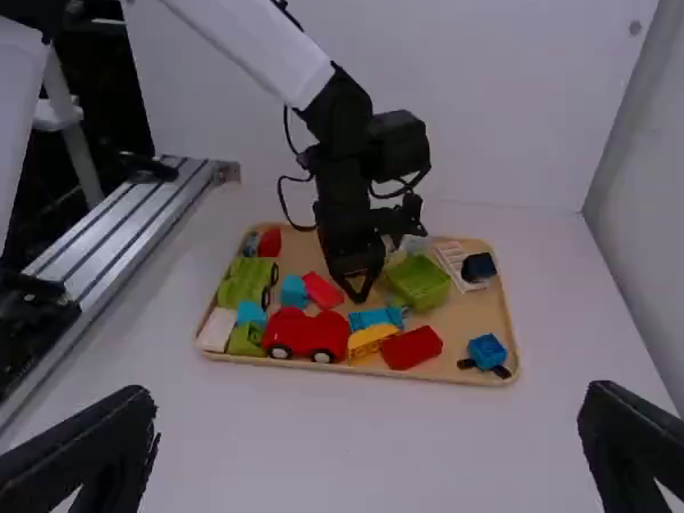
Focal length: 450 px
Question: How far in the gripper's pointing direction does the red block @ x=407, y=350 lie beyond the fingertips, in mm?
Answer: About 333 mm.

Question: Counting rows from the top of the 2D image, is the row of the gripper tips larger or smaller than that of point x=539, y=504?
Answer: Smaller.

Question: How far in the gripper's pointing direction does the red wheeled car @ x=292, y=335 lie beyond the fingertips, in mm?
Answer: About 336 mm.

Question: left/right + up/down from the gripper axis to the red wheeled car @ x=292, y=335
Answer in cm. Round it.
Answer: Left: 8 cm, then down: 24 cm.

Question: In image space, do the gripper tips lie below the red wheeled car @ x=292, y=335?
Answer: Yes.

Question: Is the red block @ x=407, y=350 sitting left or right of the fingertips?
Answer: Right.

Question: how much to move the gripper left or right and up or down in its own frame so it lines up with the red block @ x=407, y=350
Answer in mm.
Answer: Right: 43 mm, then down: 255 mm.

